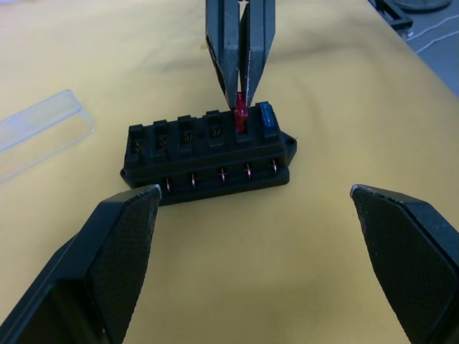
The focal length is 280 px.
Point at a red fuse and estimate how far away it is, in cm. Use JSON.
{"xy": [240, 118], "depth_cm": 14.9}
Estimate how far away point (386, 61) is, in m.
0.22
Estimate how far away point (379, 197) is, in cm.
8.4
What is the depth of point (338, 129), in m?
0.18
